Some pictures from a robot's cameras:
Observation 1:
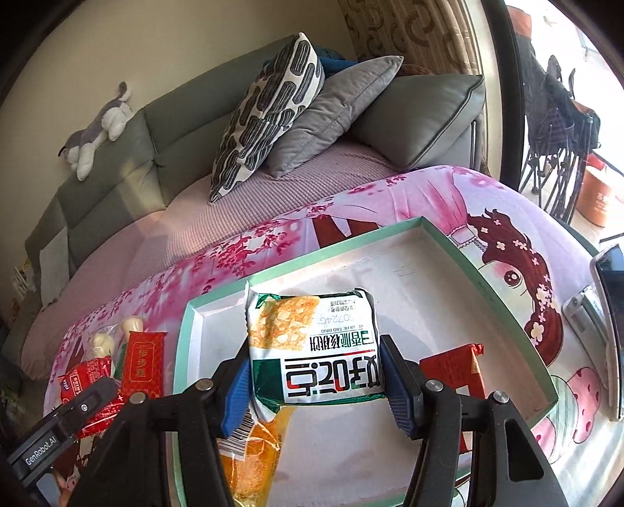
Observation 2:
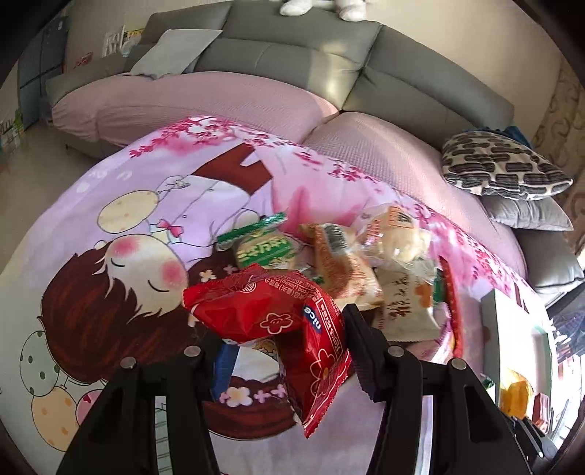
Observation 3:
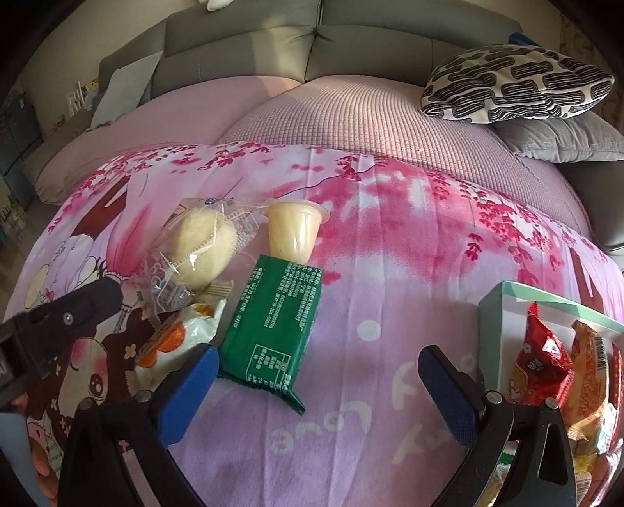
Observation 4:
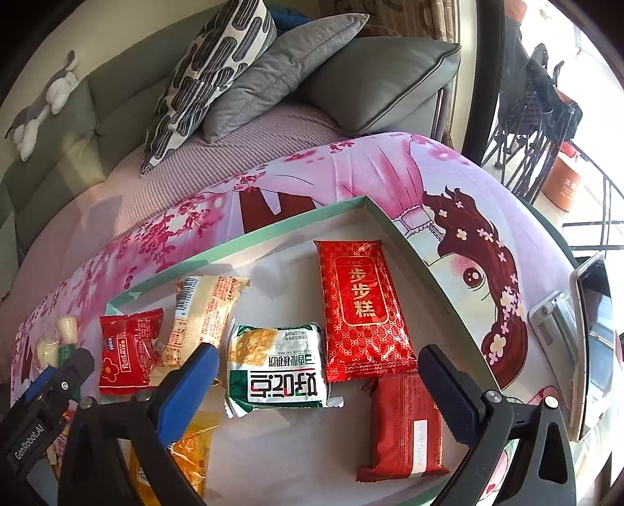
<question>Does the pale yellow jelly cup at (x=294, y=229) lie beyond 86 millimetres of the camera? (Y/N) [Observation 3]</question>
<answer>Y.</answer>
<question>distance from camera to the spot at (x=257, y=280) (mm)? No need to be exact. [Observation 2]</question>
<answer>Around 91 millimetres.</answer>
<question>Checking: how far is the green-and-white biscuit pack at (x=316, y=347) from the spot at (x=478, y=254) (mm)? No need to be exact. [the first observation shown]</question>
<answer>Around 219 millimetres.</answer>
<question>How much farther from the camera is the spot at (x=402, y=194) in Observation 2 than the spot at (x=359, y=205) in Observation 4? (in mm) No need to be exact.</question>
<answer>139 millimetres.</answer>
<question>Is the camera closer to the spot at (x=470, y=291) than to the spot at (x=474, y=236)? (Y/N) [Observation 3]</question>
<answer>Y.</answer>
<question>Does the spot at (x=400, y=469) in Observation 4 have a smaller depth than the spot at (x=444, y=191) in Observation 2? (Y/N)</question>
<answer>Y.</answer>
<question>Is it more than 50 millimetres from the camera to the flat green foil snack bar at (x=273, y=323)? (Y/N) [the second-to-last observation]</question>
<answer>Y.</answer>
